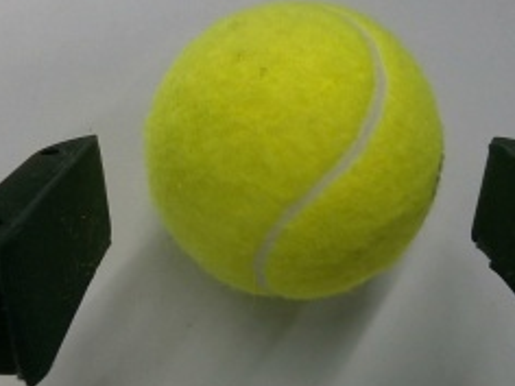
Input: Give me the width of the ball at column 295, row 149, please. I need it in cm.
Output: 5.8 centimeters.
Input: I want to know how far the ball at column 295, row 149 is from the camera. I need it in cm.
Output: 7.9 centimeters.
